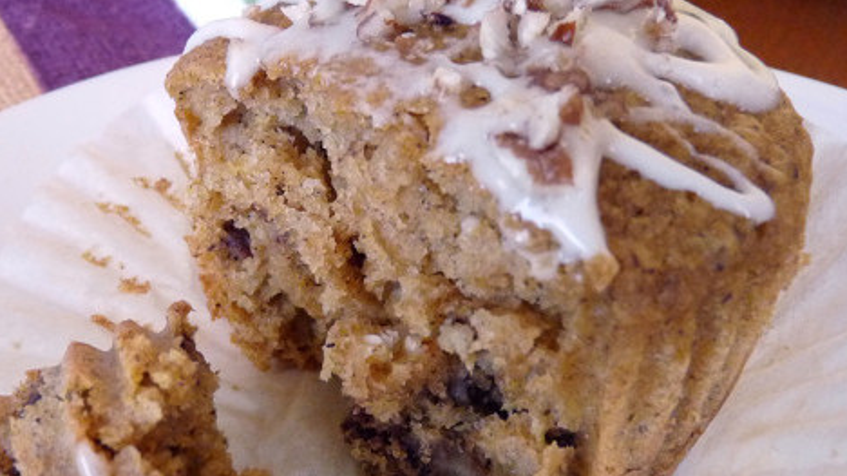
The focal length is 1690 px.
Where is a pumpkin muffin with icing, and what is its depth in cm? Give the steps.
Pixel: (498, 221)
Edge pixels: (199, 31), (737, 373)
Size in the image = sqrt((737 - 199)**2 + (373 - 31)**2) = 638 px
True size ~ 6.5 cm
Depth = focal length * true size / size in the image = 1690 * 6.5 / 638 = 17.2 cm
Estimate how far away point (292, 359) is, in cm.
20.5
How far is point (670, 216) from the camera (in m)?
0.161
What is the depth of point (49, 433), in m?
0.165
